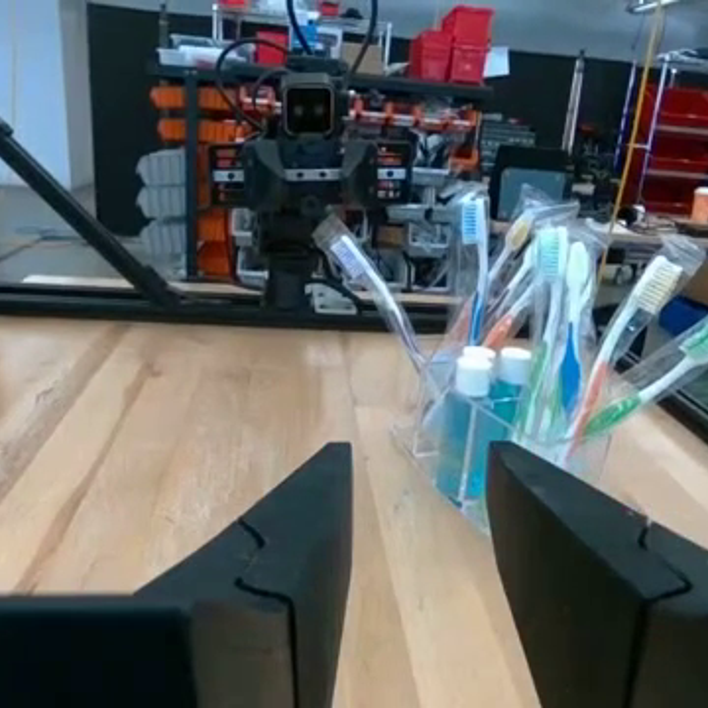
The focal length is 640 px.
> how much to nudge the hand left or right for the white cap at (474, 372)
64 mm right.
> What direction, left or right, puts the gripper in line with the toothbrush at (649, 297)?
Right.
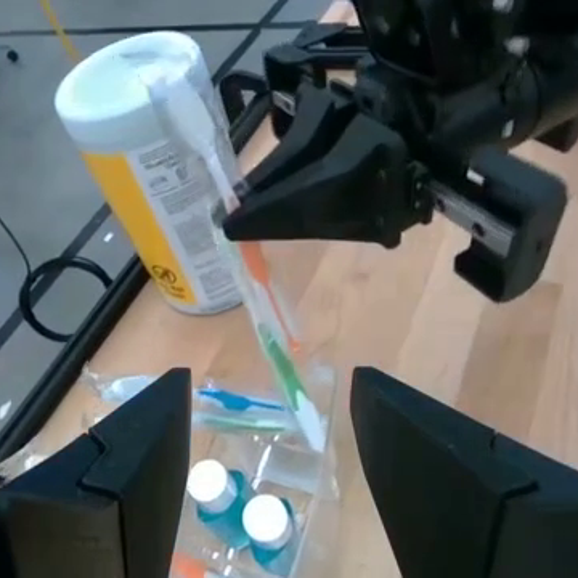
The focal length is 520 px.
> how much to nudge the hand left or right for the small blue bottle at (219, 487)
12 mm left.
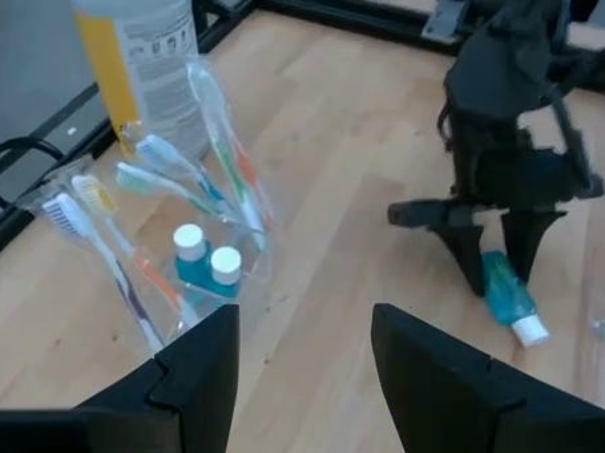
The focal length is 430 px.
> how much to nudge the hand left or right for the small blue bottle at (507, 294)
207 mm right.
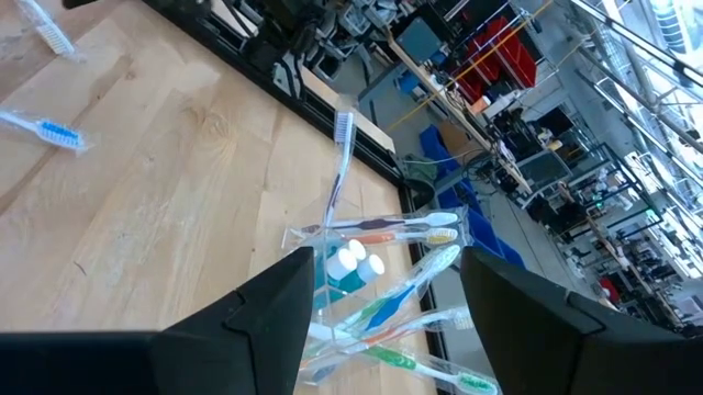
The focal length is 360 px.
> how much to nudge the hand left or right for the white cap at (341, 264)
22 mm left.
